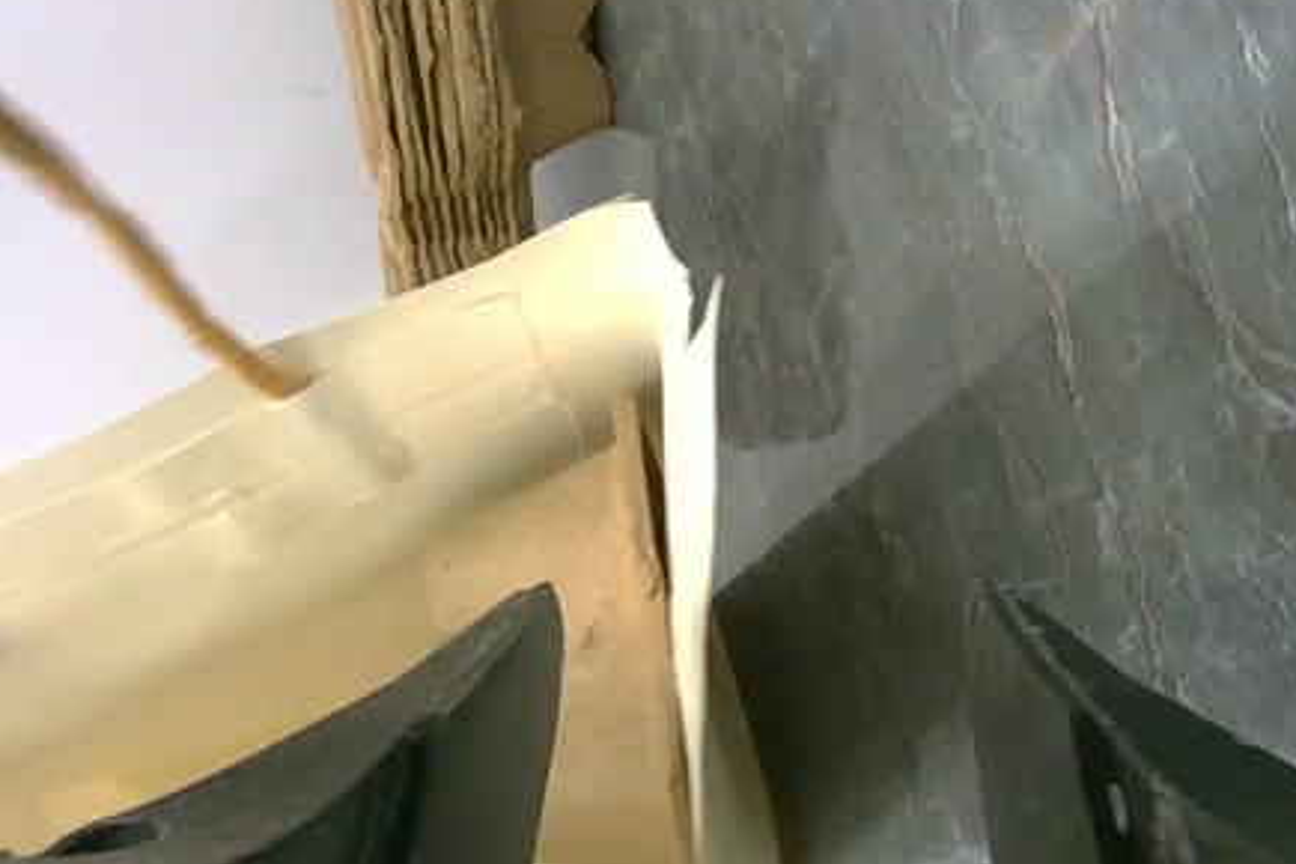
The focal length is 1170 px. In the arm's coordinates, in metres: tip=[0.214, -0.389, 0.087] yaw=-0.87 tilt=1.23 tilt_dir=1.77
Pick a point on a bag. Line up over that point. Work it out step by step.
Bag: pixel (40, 650)
Where the gripper would land: (1210, 514)
Gap right in the picture ~ -0.085 m
Gap up in the picture ~ -0.032 m
Picture right, in the arm's axes = (cos(yaw), sin(yaw)) = (cos(-0.87), sin(-0.87)) = (0.645, -0.764)
Picture up, in the arm's axes = (-sin(yaw), cos(yaw)) = (0.764, 0.645)
Move = gap right * picture right + gap up * picture up = -0.085 * (0.645, -0.764) + (-0.032) * (0.764, 0.645) = (-0.079, 0.044) m
New position = tip + move = (0.214, -0.389) + (-0.079, 0.044) = (0.135, -0.345) m
Distance to move = sqrt((-0.079)**2 + 0.044**2) = 0.090 m
Lined up to begin with (within 0.02 m)? 0.090 >= 0.02, so no
